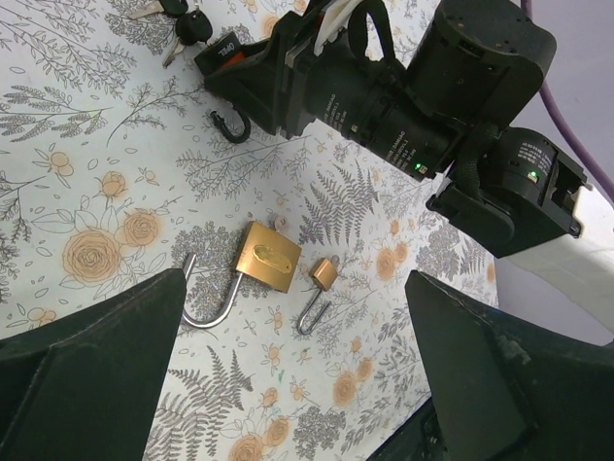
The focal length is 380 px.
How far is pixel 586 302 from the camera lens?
11.36 inches

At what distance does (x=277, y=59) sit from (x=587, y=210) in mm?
234

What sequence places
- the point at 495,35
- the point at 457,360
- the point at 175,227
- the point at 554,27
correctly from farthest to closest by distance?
the point at 554,27
the point at 175,227
the point at 495,35
the point at 457,360

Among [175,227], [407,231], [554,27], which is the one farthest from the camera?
[554,27]

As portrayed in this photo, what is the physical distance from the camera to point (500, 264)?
2.669 ft

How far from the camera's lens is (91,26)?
0.278 m

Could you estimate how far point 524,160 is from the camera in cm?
25.4

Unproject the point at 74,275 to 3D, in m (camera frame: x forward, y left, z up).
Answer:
(0.266, 0.166, -0.032)

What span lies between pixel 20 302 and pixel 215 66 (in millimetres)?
233

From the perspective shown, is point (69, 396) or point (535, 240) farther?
point (535, 240)

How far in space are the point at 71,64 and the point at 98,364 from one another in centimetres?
26.6

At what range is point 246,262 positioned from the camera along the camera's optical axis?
0.350 metres

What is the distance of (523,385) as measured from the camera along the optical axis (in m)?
0.075

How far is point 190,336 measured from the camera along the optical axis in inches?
12.85

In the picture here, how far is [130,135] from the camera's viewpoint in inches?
11.65

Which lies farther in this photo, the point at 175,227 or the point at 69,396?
the point at 175,227

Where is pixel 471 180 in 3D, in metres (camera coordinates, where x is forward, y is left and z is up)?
(0.250, -0.107, 0.033)

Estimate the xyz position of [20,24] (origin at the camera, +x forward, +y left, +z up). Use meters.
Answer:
(0.249, 0.191, 0.137)

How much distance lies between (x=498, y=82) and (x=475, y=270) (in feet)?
1.889

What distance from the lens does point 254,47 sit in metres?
0.335

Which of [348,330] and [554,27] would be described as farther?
[554,27]

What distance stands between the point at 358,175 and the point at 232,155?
0.610ft
